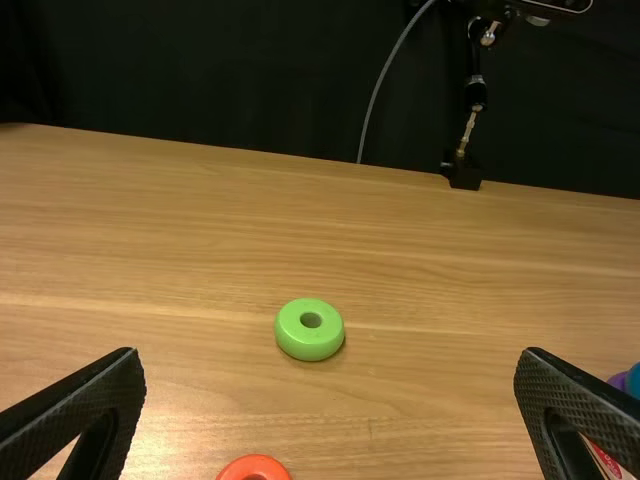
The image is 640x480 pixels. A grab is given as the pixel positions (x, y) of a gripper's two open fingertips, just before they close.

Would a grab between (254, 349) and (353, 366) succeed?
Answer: No

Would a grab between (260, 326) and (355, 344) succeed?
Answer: Yes

